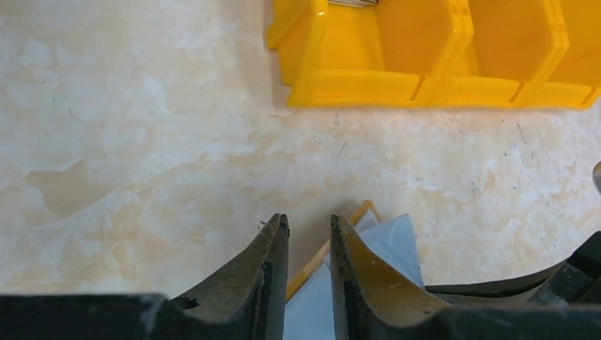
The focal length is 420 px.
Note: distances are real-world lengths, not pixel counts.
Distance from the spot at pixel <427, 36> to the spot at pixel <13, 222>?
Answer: About 292 mm apart.
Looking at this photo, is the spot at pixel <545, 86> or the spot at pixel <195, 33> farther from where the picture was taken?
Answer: My answer is the spot at pixel <545, 86>.
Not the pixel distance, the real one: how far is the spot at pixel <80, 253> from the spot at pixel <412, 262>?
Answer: I get 194 mm.
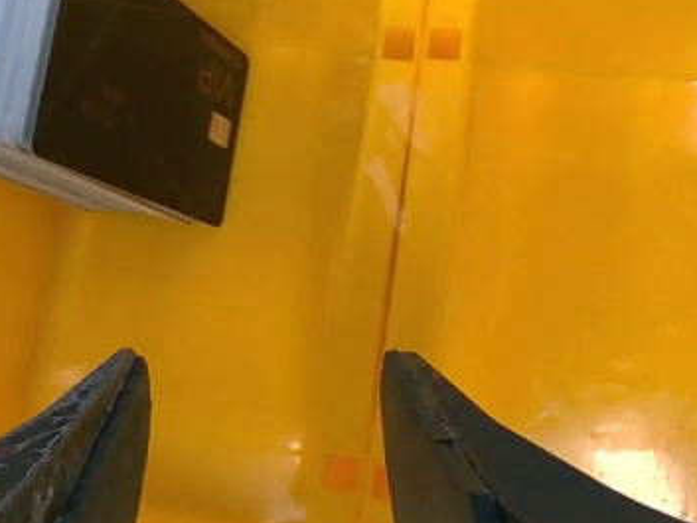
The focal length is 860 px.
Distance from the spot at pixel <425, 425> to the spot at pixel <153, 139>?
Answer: About 131 mm apart.
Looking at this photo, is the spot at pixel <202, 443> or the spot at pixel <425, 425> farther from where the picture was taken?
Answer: My answer is the spot at pixel <202, 443>.
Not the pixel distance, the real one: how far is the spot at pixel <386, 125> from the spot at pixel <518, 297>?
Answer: I get 88 mm.
